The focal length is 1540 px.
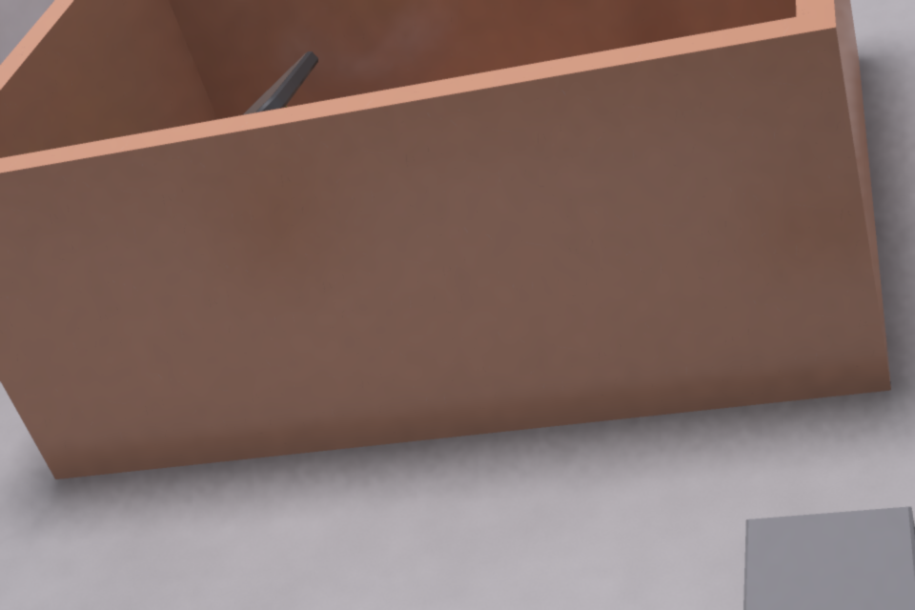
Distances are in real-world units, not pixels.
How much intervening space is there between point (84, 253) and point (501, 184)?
19.0 cm

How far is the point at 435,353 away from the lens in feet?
2.202

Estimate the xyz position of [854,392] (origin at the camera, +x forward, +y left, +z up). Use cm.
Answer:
(64.7, -16.7, -3.7)

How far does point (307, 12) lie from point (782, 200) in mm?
397

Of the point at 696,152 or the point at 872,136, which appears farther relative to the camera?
the point at 872,136

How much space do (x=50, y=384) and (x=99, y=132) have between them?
16.1 centimetres

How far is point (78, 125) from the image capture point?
796 mm

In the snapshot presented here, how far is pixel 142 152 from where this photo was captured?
0.633 m

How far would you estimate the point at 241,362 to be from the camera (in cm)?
69.3

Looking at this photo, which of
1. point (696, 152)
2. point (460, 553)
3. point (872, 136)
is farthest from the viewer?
point (872, 136)

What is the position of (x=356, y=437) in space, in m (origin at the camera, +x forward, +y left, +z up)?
(0.708, 0.046, -0.061)

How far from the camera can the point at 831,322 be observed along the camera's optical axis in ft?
2.060

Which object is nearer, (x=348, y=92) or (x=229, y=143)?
(x=229, y=143)

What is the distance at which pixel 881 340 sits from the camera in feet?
2.064

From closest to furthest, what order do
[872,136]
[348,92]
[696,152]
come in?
1. [696,152]
2. [872,136]
3. [348,92]

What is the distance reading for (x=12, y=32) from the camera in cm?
363.1

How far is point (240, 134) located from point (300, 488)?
0.172 m

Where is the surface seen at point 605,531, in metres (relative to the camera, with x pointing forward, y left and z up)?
(0.622, -0.060, -0.092)

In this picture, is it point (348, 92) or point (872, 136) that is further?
point (348, 92)

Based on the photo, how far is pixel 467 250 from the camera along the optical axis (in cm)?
63.6

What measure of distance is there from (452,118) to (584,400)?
0.486 ft

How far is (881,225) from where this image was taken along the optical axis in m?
0.741

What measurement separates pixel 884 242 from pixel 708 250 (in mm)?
152
